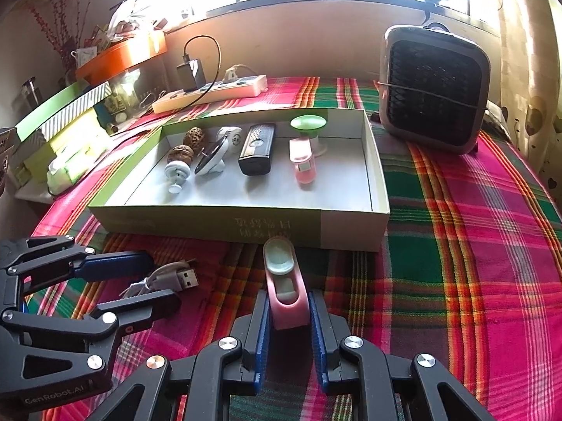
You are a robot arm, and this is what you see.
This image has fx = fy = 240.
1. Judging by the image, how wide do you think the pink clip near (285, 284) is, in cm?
2 centimetres.
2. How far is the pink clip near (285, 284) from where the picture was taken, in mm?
117 millimetres.
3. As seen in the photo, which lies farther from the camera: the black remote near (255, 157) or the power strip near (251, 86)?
The power strip.
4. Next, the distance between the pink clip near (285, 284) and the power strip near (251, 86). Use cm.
38 centimetres.
